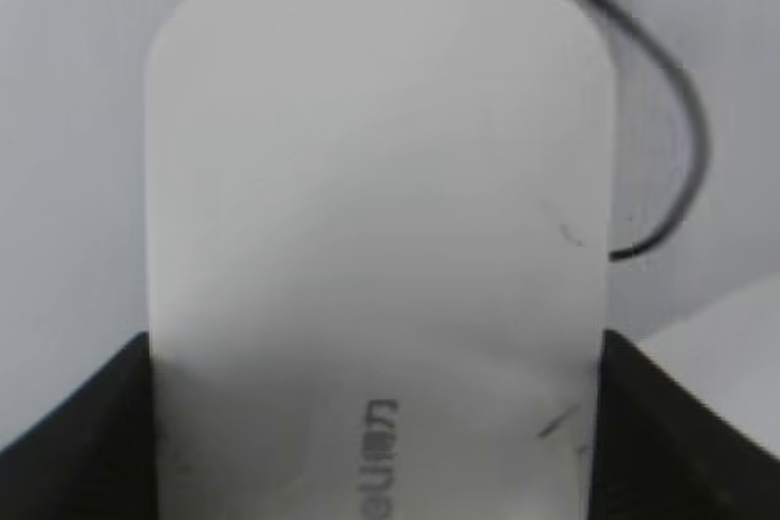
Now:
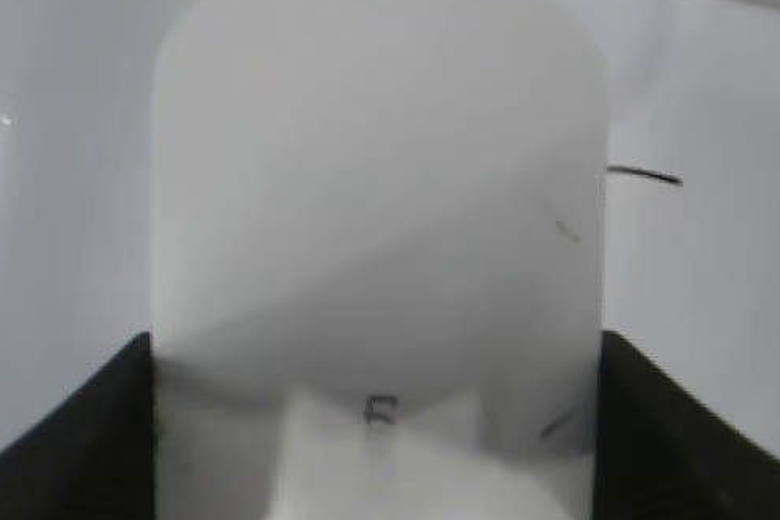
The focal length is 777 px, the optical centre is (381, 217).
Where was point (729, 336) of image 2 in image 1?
out of view
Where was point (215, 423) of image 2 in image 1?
moved
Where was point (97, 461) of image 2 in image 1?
on the gripper
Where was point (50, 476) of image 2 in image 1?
on the gripper
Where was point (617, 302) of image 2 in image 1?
out of view
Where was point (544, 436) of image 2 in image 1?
moved
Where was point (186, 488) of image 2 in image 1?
moved
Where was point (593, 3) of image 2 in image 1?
out of view
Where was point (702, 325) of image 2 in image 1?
out of view
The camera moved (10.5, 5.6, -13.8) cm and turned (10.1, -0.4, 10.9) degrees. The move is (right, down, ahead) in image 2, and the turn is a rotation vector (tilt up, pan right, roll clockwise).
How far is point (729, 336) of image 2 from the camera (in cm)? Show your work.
In image 1: out of view, so can't triangulate
Estimated depth ≈ 26.3 cm
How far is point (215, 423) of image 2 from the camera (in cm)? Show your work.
In image 1: it moved, so can't triangulate
Estimated depth ≈ 10.5 cm
